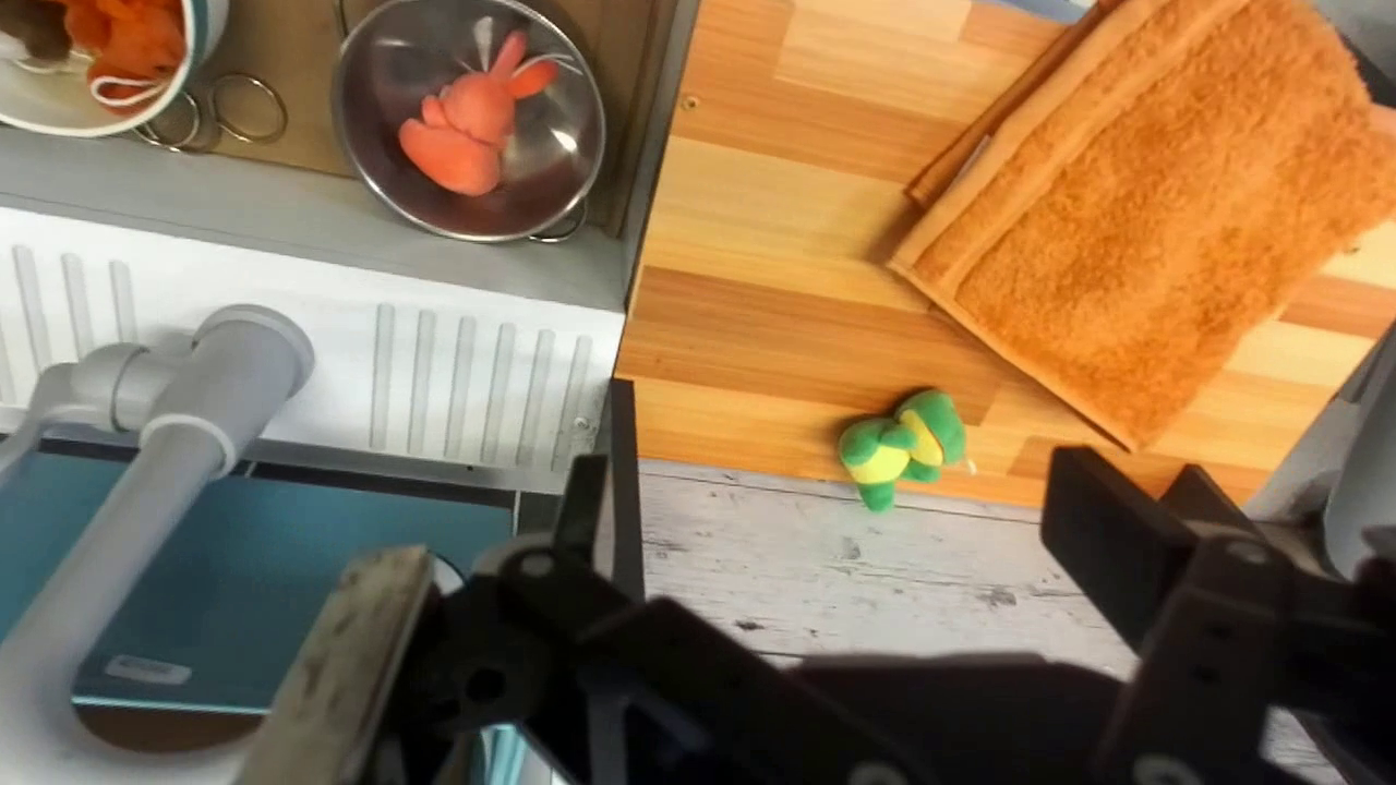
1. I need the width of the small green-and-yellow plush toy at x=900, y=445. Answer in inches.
roughly 1.6 in
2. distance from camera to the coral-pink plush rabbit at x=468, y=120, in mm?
roughly 382 mm
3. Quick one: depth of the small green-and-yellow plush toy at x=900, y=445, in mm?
roughly 400 mm
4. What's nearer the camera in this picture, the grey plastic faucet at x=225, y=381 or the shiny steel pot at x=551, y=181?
the grey plastic faucet
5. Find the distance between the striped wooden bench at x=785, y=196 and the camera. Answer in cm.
roughly 35.2 cm
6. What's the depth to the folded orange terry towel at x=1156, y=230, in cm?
roughly 35.0 cm
